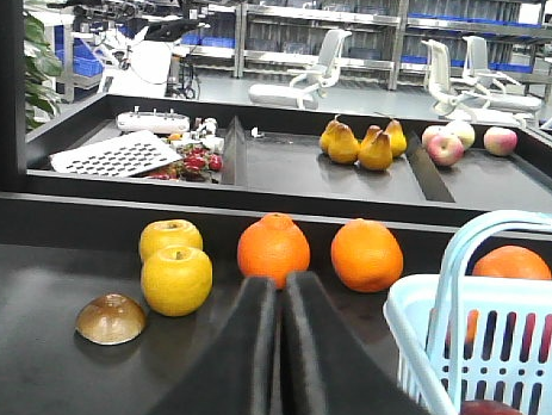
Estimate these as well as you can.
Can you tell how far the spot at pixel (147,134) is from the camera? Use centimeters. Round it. Roughly 122 centimeters from the viewpoint.
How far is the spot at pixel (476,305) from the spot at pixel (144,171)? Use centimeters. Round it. Estimated: 72 centimeters.
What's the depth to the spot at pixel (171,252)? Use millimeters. I'd say 685 millimeters.
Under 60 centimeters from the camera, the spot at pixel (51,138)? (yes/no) no
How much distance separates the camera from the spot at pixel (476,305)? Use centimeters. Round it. Looks like 49 centimeters.
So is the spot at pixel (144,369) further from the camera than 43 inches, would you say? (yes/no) no
